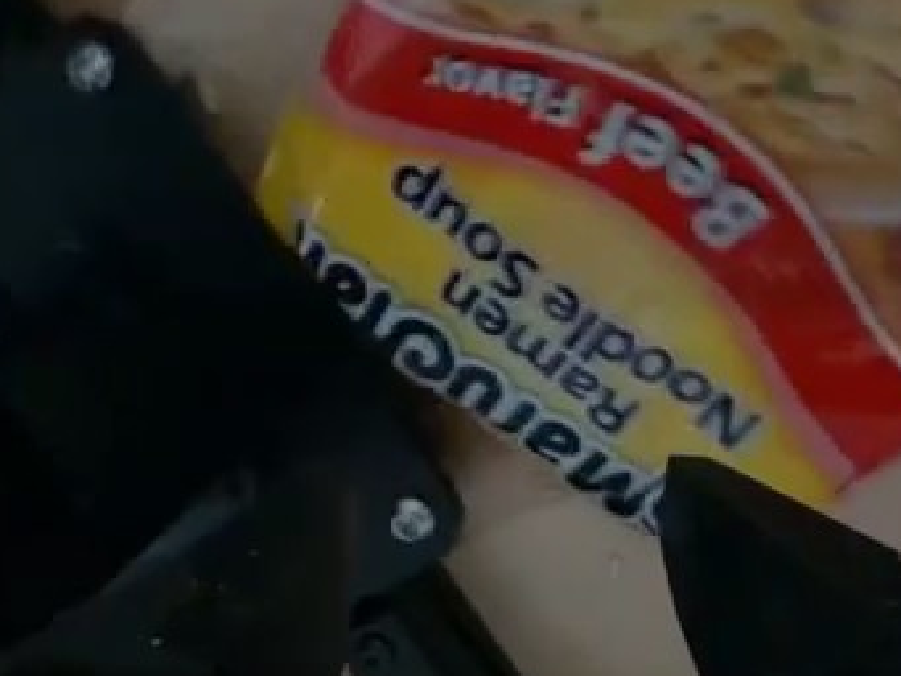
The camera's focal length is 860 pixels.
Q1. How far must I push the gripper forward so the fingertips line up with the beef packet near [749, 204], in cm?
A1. About 2.2 centimetres along the axis.

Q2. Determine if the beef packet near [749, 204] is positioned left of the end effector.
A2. No

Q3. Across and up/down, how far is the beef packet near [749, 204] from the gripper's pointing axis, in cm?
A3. Move 3.3 centimetres right and 3.3 centimetres up.

